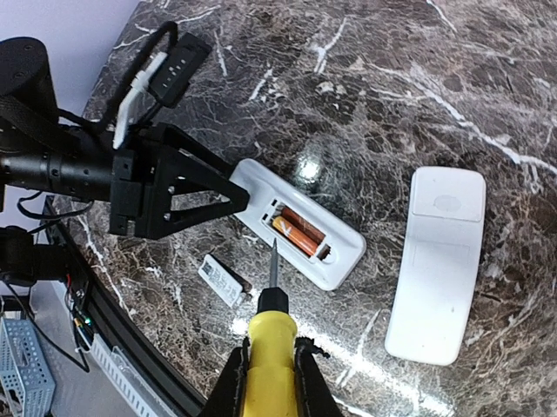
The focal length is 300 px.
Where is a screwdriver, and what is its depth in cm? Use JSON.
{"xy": [270, 397], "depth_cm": 6.4}
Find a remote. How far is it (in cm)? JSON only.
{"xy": [439, 264], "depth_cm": 17.0}
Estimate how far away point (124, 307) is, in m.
0.347
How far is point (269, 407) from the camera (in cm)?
6.0
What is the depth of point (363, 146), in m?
0.225
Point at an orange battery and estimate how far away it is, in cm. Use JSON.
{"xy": [294, 234], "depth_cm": 22.3}
